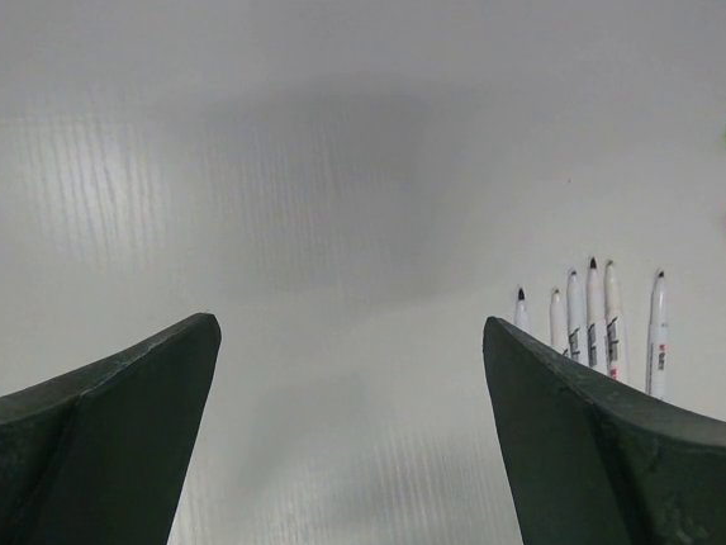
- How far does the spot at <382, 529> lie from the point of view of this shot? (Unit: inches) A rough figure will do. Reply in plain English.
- 10 inches.
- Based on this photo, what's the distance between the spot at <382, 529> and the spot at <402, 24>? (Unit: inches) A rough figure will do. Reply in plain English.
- About 11 inches, straight-line.
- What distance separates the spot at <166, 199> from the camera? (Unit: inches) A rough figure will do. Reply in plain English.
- I'd say 10 inches.
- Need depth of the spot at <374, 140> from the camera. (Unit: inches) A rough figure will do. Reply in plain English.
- The spot at <374, 140> sits about 11 inches away.
